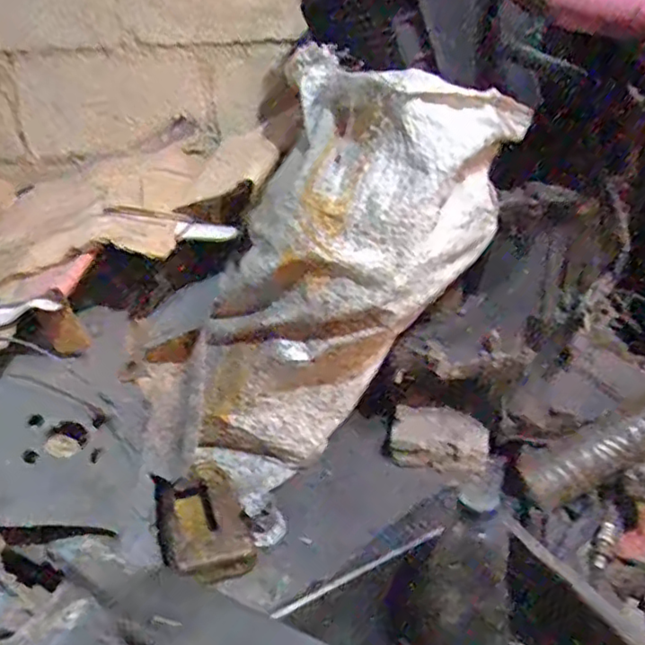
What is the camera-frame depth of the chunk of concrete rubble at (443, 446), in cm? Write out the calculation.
Opposite edges: (389, 428), (488, 450)
Real size across the view ≈ 18.2 cm
Size in the image = √((488 - 389)² + (450 - 428)²) = 101 px
Focal length ≈ 620 px
Depth = focal length × real size / size in the image = 620 × 18.2 / 101 = 111.7 cm
